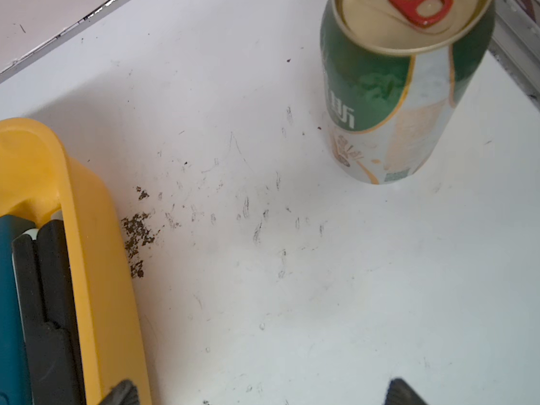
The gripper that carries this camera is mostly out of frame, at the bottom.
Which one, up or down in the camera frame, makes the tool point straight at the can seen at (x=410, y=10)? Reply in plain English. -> It's up.
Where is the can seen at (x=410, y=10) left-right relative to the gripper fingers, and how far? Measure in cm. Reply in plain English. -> Roughly 5.1 cm to the right.
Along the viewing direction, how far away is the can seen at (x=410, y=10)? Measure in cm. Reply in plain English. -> It's 11.4 cm away.
